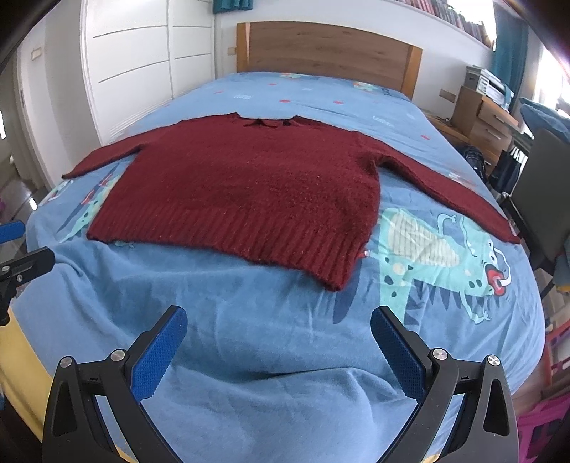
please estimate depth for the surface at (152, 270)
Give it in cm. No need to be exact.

23 centimetres

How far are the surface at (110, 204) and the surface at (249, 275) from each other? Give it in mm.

287 millimetres

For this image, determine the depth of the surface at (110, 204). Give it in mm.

292 millimetres

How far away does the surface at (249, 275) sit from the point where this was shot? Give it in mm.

233 millimetres

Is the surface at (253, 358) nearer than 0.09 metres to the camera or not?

nope

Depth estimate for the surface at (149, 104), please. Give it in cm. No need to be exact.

101 centimetres

